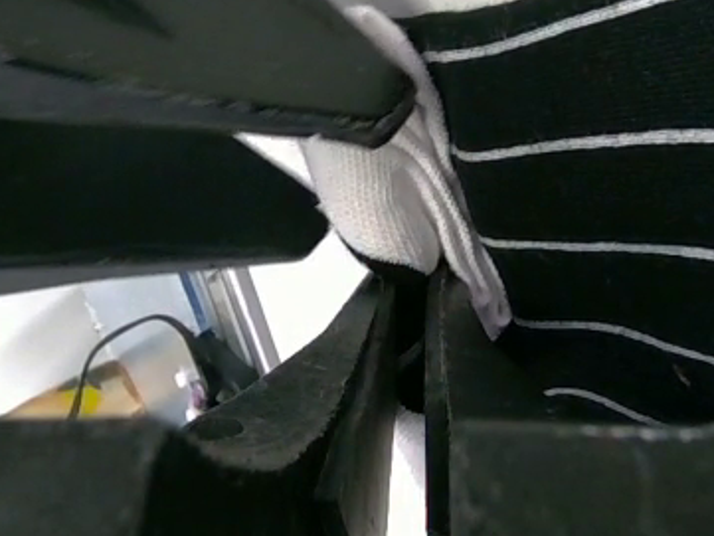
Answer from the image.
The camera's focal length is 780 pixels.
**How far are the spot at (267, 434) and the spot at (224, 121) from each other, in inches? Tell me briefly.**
From the spot at (267, 434) to the spot at (224, 121) it is 1.8 in.

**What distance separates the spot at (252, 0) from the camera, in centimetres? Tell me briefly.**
The distance from the camera to the spot at (252, 0) is 11.1 cm.

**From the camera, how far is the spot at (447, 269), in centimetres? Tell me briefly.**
Relative to the camera, the spot at (447, 269) sits at a depth of 14.0 cm.

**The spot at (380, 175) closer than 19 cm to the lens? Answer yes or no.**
Yes.

